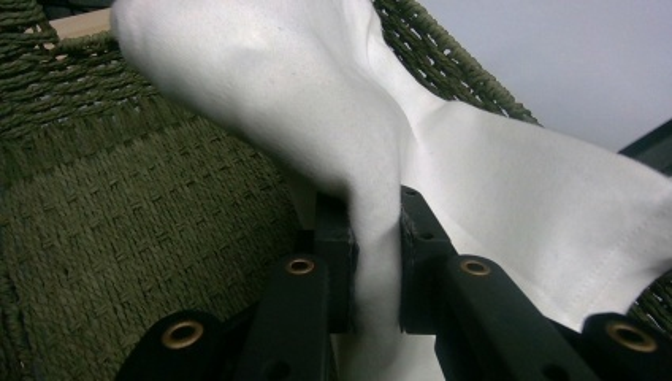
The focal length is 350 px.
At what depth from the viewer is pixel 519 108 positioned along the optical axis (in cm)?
16.0

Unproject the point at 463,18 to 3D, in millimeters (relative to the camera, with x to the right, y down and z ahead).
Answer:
(146, -197, 391)

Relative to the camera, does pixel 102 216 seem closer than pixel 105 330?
No

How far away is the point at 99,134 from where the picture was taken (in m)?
0.246

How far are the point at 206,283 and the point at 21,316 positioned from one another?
9.9 cm

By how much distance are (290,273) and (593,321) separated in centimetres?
5.4

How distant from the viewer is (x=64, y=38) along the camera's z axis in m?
0.200

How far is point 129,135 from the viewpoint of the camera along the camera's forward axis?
249 mm

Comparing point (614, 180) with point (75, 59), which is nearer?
point (614, 180)

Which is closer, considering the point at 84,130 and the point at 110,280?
the point at 110,280

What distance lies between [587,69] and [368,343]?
43.6 centimetres

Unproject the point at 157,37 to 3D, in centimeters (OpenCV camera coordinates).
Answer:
(-4.0, -3.4, 7.6)

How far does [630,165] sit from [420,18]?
0.122 metres

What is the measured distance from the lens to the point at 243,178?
248mm

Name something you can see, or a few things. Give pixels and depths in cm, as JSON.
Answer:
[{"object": "cloth", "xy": [373, 262], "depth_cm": 8.7}, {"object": "basket", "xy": [143, 238], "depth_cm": 21.8}]

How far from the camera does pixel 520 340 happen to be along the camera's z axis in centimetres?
5.1

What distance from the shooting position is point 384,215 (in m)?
0.087

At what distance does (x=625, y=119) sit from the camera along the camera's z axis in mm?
349
